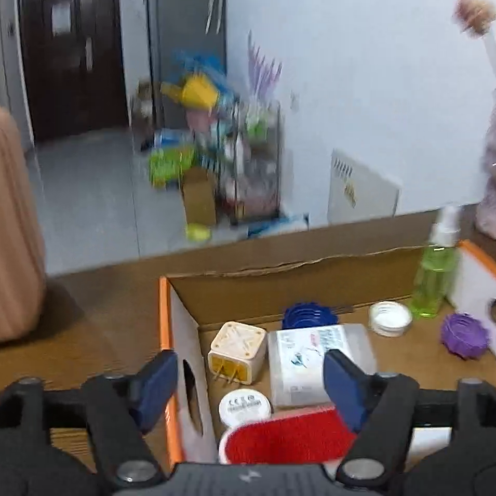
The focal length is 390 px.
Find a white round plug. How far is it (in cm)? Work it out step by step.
Location: (243, 404)
Edge pixels: (218, 413), (268, 399)
Span in the image = √((268 - 218)² + (413 - 399)²) = 52 px
Physical span ≈ 4.1 cm
Depth = focal length · physical span / span in the image = 390 · 4.1 / 52 = 30.7 cm
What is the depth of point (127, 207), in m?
2.438
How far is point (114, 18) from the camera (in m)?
3.530
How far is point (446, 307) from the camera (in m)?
0.409
